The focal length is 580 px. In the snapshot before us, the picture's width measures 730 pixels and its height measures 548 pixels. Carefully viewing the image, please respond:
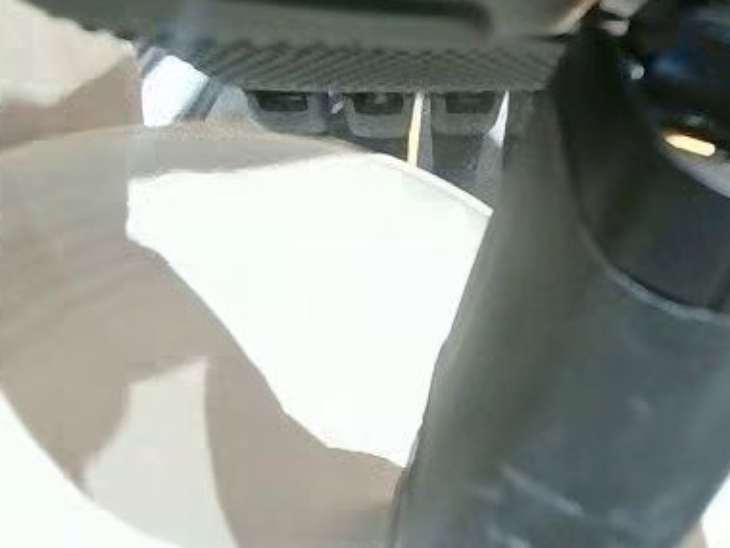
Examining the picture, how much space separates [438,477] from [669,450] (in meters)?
0.030

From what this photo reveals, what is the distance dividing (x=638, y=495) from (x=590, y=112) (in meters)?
0.041

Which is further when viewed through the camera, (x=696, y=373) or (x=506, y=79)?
(x=506, y=79)

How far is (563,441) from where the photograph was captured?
2.34 inches

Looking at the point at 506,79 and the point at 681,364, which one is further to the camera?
the point at 506,79

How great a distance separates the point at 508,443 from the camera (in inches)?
2.52

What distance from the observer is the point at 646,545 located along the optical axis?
0.064 meters

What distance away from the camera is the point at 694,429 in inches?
2.09

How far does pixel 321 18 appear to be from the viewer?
59 millimetres

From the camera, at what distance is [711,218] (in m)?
0.042

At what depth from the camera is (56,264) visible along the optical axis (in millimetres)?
135

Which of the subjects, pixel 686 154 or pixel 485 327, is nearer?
pixel 686 154

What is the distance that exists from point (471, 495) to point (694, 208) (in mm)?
45

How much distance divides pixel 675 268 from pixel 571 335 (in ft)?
0.040

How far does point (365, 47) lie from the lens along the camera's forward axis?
65 millimetres

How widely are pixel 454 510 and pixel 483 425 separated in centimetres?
1.5

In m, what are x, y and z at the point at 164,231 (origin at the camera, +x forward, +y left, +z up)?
(0.142, 0.045, 0.010)

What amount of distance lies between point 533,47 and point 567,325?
1.19 inches

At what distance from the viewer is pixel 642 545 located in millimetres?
64

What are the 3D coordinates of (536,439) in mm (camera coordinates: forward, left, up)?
(61, -19, -18)

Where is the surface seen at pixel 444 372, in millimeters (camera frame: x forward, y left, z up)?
(74, -10, -12)
